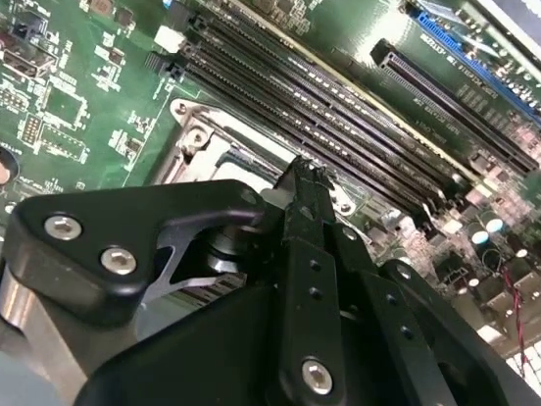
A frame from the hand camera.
Q1. Range to the spot at pixel (248,133) in cm? Number only.
A1. 17.8

Q2. What is the depth value of the spot at pixel (367,26) in cm? Number only.
A2. 15.2

Q3. In this image, which is closer: the spot at pixel (14,83) or the spot at pixel (99,353)?
A3. spot at pixel (99,353)

Q4. Please determine whether the spot at pixel (467,313) is closer to the camera than the spot at pixel (305,194).
A4. no

Q5. how far the spot at pixel (248,133) from the spot at pixel (367,26)
In cm, please. Number only.
A5. 6.6

Q6. depth of the spot at pixel (396,307)
In cm, please. Number only.
A6. 8.9

